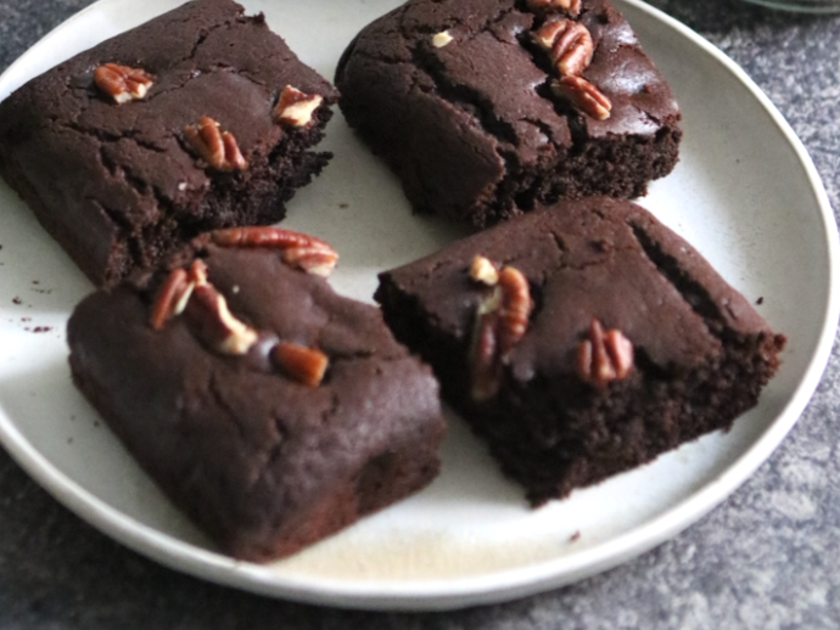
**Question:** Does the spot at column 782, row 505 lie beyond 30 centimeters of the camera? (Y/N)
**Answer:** Y

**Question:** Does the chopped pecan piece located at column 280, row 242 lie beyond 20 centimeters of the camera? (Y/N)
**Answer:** Y

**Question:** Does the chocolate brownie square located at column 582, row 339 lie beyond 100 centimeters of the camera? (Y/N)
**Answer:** N

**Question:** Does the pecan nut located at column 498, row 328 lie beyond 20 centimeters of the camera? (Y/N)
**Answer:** Y

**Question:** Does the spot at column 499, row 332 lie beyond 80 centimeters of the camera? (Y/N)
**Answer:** N

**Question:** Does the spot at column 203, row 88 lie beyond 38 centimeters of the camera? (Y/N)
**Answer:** Y

